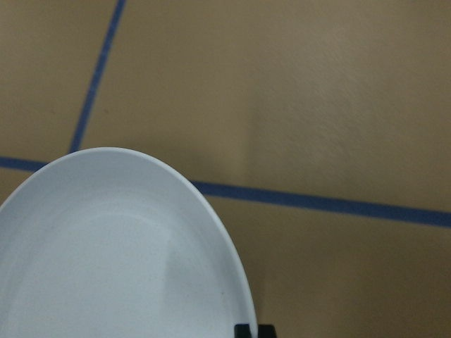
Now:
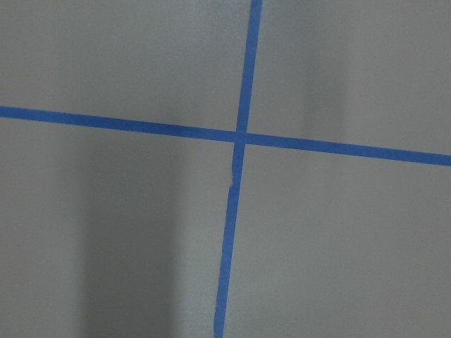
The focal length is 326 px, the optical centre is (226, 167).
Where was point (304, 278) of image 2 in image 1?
out of view
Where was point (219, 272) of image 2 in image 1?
out of view
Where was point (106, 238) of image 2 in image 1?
out of view
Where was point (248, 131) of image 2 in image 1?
out of view
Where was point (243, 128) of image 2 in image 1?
out of view
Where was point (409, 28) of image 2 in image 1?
out of view
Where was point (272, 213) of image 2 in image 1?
out of view
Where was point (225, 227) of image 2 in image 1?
out of view
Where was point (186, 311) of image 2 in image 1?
out of view
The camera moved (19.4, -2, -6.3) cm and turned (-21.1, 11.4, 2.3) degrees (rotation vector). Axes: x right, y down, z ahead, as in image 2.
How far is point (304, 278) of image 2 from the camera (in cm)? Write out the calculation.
Same point in image 1: out of view, so can't triangulate
Depth by eye ≈ 30.9 cm
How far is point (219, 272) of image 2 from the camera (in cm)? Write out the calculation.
Same point in image 1: out of view, so can't triangulate
Depth by eye ≈ 30.7 cm
